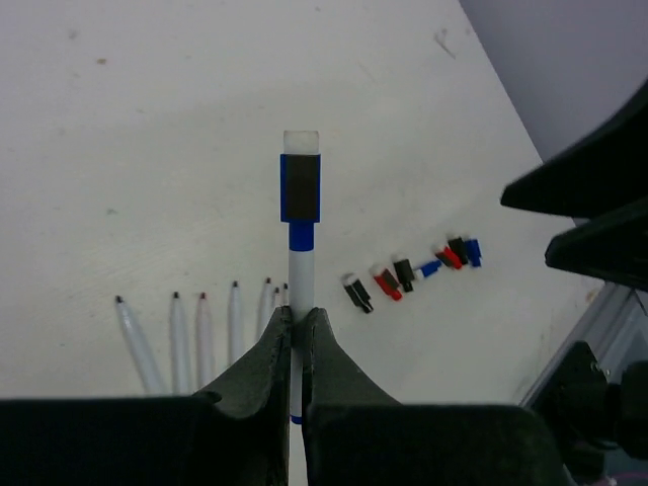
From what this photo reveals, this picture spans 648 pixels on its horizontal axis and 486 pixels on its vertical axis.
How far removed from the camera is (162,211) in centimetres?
30.7

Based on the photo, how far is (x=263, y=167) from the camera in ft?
1.183

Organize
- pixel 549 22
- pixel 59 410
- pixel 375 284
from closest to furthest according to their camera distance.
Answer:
pixel 59 410 < pixel 375 284 < pixel 549 22

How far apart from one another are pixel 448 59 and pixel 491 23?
155 millimetres

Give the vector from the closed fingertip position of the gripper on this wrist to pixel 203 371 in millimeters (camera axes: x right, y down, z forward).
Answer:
(-87, 69, 145)

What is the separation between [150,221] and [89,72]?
0.126 meters

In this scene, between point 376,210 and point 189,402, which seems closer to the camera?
point 189,402

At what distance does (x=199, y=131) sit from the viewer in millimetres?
338

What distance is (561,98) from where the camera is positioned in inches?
23.64

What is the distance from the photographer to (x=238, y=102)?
363mm

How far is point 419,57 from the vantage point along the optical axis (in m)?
0.514

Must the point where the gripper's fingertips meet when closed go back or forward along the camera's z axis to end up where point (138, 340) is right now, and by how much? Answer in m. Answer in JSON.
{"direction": "forward", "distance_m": 0.128}

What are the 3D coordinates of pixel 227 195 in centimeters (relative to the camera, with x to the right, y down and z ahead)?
(-8.8, -4.3, 33.7)

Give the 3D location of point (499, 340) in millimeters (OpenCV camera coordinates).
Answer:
(200, 112, 465)

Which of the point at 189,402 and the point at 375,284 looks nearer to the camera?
the point at 189,402

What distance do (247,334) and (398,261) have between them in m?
0.177

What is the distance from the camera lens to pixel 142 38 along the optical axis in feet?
1.086

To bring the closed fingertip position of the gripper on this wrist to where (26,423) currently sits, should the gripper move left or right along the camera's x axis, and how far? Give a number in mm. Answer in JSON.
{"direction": "left", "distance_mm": 16}

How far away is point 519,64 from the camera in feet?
2.033

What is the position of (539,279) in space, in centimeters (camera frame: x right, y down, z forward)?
(28.3, 4.6, 53.2)

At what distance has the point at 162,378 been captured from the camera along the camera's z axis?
28.0 cm

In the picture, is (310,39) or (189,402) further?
(310,39)

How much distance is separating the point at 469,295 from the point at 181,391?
1.059 ft

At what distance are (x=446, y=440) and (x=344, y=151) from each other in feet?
1.305

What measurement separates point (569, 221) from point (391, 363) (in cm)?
41.5

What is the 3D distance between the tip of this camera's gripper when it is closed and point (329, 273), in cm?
22.1

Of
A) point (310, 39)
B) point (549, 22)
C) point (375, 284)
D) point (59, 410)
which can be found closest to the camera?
point (59, 410)
